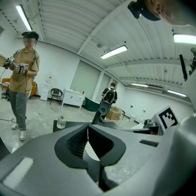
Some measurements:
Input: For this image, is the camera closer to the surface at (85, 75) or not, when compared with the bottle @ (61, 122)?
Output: no
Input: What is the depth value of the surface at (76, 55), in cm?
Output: 242.3 cm
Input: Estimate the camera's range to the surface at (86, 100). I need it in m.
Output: 3.184 m
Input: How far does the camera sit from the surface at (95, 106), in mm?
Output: 3204 mm
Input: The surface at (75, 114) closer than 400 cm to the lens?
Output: yes
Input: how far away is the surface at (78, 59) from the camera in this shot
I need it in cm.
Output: 255.3 cm
